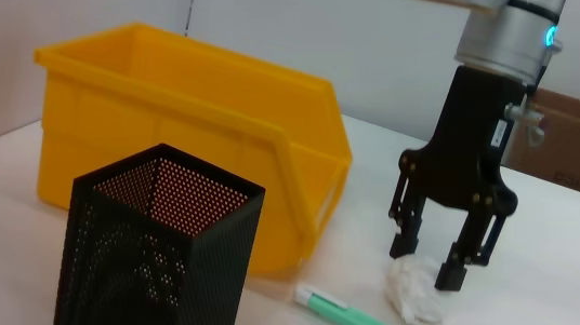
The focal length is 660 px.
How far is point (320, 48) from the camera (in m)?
0.862
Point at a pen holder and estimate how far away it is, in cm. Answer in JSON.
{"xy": [161, 229], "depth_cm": 29.7}
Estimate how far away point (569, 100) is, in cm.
263.2
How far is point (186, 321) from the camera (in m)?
0.316
